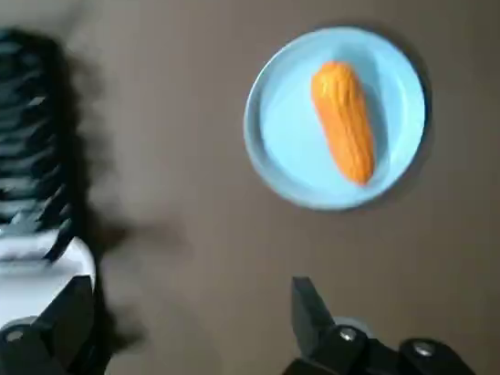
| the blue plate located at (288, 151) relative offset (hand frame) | right by 9.0 cm, up by 3.3 cm, forward by 24.0 cm |
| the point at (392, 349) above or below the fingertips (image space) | below |
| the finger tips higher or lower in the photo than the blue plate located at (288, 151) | lower |
